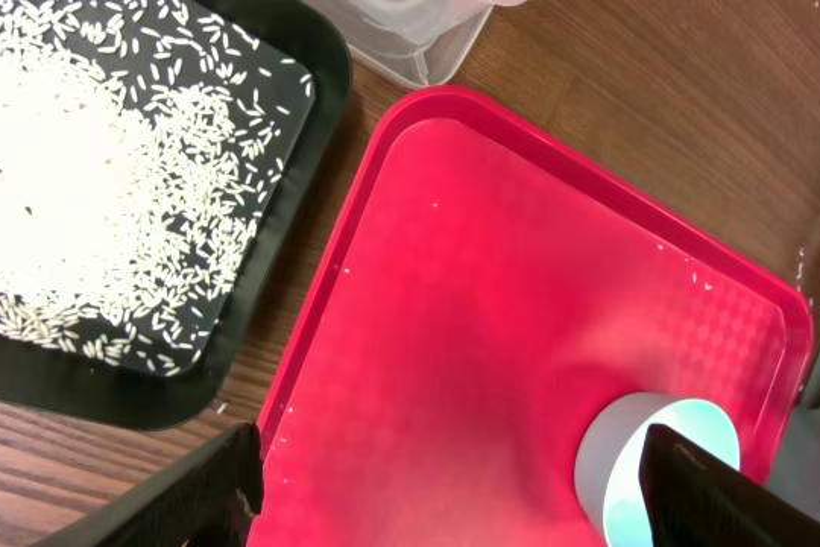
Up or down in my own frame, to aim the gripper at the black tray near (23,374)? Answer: down
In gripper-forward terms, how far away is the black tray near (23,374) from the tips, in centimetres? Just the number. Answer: 8.5
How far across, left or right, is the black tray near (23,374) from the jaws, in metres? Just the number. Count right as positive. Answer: -0.171
